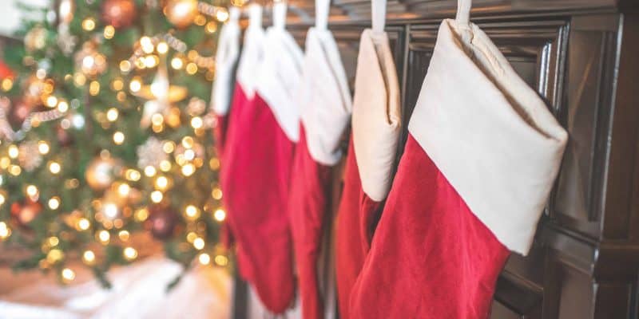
Tell me the actual length of the christmas stocking @ (x=225, y=90). Answer in a sentence. The estimate for the length of the christmas stocking @ (x=225, y=90) is 0.44 m.
i need the depth for the christmas stocking @ (x=225, y=90)
Answer in a sentence. The christmas stocking @ (x=225, y=90) appears at a camera distance of 1.82 m.
